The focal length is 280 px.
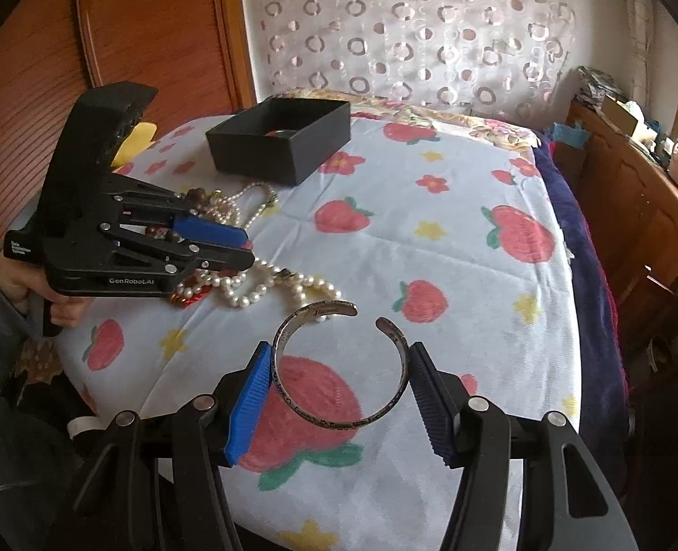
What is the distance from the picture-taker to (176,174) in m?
0.331

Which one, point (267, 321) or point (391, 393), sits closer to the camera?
point (391, 393)

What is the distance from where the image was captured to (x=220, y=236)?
0.202m

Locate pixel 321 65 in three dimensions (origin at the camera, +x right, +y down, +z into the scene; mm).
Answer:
(-137, -1599, 1705)

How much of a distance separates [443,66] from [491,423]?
7.033 feet

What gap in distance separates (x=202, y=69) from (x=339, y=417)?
4.592 ft

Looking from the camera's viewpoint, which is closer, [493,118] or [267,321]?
[267,321]

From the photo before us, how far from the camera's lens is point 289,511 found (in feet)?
0.349

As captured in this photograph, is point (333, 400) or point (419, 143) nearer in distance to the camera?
point (333, 400)

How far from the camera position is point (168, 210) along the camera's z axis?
178 mm

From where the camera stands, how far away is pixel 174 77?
0.784 metres

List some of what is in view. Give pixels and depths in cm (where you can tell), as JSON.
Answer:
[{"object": "silver cuff bracelet", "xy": [297, 404]}, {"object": "white strawberry-print cloth", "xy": [457, 290], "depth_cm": 18.9}, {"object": "curtain", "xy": [411, 38]}]

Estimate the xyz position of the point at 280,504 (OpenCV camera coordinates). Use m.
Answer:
(-0.031, 0.120, 0.109)

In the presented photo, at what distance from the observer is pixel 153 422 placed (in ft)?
0.215

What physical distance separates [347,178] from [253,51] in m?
2.346

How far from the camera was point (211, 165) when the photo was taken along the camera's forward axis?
0.332 meters

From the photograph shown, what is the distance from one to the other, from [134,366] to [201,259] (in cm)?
10.0

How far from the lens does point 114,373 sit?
154 millimetres
